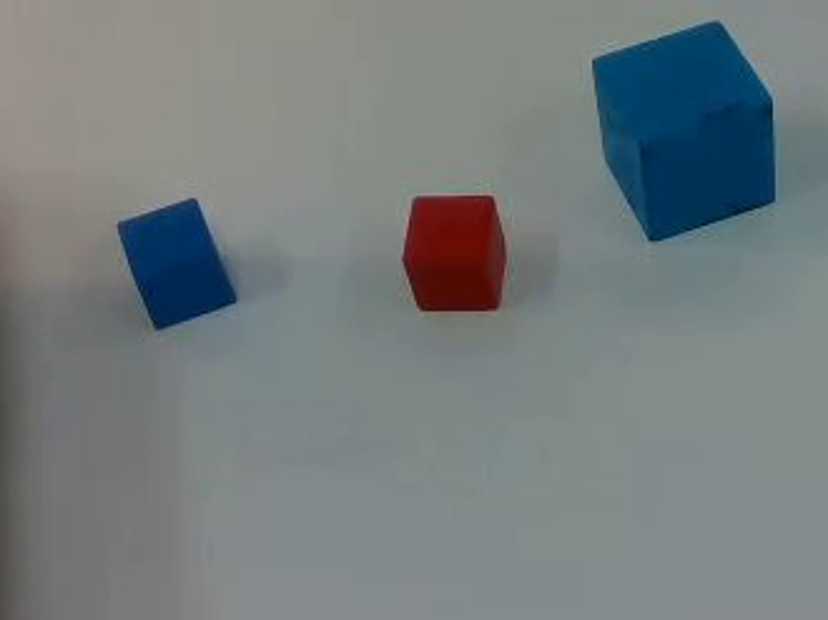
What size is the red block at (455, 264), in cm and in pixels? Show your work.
Physical size ≈ 3.9 cm
Edge pixels: (455, 197), (455, 310)
Size in the image = 310 - 197 = 113 px
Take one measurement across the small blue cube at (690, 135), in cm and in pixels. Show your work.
Physical size ≈ 6.7 cm
Edge pixels: (660, 37), (716, 220)
Size in the image = sqrt((716 - 660)^2 + (220 - 37)^2) = 191 px
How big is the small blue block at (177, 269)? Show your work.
Physical size ≈ 3.9 cm
Edge pixels: (154, 211), (196, 316)
Size in the image = sqrt((196 - 154)^2 + (316 - 211)^2) = 113 px
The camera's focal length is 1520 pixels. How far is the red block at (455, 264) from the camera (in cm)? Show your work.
Distance = focal length * physical size / size in the image = 1520 * 3.9 / 113 = 52.5 cm
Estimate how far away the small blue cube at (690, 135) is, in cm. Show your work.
Distance = focal length * physical size / size in the image = 1520 * 6.7 / 191 = 53.3 cm
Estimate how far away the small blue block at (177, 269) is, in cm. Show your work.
Distance = focal length * physical size / size in the image = 1520 * 3.9 / 113 = 52.5 cm
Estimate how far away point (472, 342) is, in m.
0.52
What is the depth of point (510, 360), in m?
0.52
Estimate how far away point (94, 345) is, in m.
0.53
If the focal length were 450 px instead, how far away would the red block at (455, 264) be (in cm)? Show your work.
Distance = focal length * physical size / size in the image = 450 * 3.9 / 113 = 15.5 cm
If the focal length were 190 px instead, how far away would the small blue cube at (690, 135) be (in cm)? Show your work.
Distance = focal length * physical size / size in the image = 190 * 6.7 / 191 = 6.7 cm
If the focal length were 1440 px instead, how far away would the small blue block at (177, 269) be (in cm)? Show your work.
Distance = focal length * physical size / size in the image = 1440 * 3.9 / 113 = 49.7 cm
